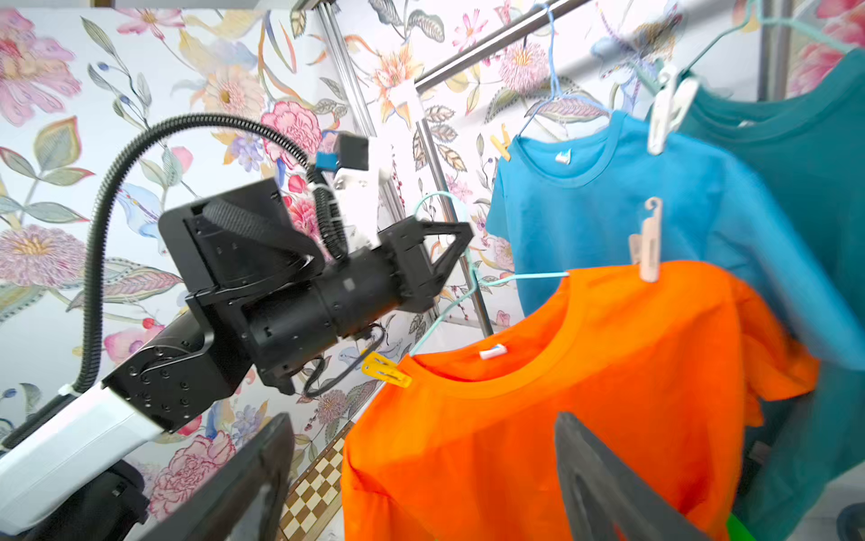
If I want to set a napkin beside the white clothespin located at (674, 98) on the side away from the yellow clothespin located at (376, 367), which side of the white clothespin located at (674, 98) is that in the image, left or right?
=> right
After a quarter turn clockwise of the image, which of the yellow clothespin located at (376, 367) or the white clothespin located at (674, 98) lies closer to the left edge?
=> the yellow clothespin
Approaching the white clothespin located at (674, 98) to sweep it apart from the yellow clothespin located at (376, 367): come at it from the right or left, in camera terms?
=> left
